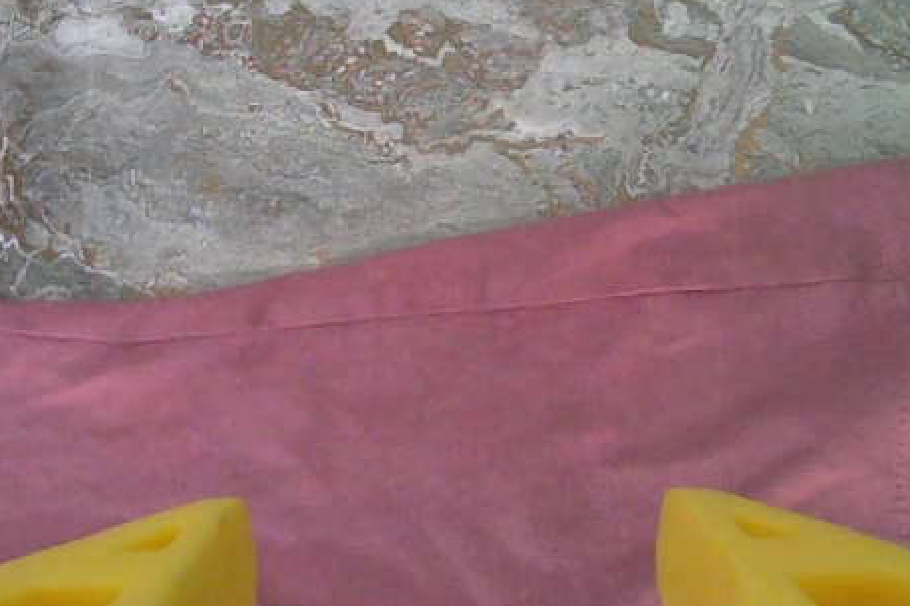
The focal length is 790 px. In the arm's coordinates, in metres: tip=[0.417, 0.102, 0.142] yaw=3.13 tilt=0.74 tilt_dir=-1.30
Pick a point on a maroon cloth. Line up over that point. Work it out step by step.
Maroon cloth: pixel (451, 425)
Going straight down, the gripper lands at: (569, 484)
Error right in the picture: about -0.032 m
Error up in the picture: about 0.017 m
Picture right, in the arm's axes = (cos(yaw), sin(yaw)) = (cos(3.13), sin(3.13)) = (-1.000, 0.012)
Picture up, in the arm's axes = (-sin(yaw), cos(yaw)) = (-0.012, -1.000)
Move = error right * picture right + error up * picture up = -0.032 * (-1.000, 0.012) + 0.017 * (-0.012, -1.000) = (0.032, -0.017) m
New position = tip + move = (0.417, 0.102) + (0.032, -0.017) = (0.449, 0.085) m
Length of the move = sqrt(0.032^2 + (-0.017)^2) = 0.036 m
Lined up before moving (within 0.02 m)? 0.036 >= 0.02, so no
